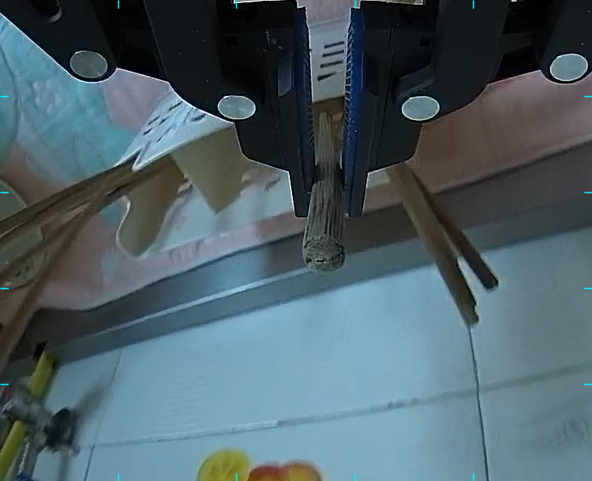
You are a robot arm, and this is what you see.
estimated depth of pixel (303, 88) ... 0.084 m
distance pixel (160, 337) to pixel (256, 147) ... 0.373 m
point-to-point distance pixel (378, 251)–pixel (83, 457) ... 0.316 m
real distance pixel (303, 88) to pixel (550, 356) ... 0.240 m
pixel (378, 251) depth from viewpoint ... 0.347 m
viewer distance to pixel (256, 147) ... 0.100 m
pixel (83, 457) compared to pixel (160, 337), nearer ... Pixel (83, 457)
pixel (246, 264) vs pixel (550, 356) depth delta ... 0.153 m
